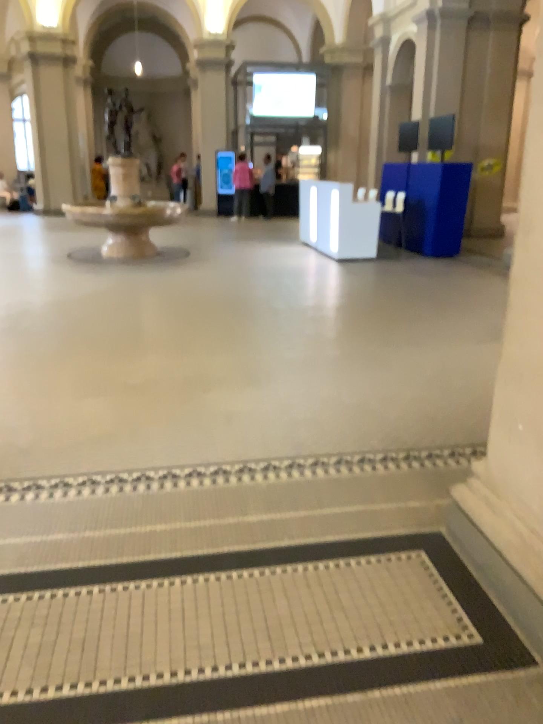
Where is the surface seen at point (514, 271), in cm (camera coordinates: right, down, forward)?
(80, -29, 203)

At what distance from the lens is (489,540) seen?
2.10m

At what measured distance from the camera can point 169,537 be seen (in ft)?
7.97

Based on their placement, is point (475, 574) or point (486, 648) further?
point (475, 574)

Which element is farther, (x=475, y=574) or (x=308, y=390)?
(x=308, y=390)

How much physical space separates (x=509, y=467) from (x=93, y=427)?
7.50 feet

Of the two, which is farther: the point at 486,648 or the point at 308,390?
the point at 308,390

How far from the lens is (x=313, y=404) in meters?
3.81

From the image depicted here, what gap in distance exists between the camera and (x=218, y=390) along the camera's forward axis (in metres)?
4.04

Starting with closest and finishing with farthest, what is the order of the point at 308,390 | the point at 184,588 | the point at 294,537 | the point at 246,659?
the point at 246,659 → the point at 184,588 → the point at 294,537 → the point at 308,390

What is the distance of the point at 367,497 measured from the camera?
2.72 metres

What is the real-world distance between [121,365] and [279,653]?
9.77 feet

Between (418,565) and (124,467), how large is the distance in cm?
150

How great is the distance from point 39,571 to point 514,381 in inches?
71.6

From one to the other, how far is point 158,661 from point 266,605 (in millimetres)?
406

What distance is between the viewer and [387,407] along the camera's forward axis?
377 centimetres

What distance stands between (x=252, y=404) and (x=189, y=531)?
4.65ft

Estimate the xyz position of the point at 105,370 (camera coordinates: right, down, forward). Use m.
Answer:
(-1.20, 0.08, 4.36)

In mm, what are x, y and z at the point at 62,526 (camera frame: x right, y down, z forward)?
(-869, 686, 2514)

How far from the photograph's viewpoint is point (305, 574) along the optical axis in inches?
87.6

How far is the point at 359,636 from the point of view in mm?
1933

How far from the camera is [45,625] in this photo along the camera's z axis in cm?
198

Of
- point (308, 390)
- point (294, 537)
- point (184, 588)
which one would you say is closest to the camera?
point (184, 588)
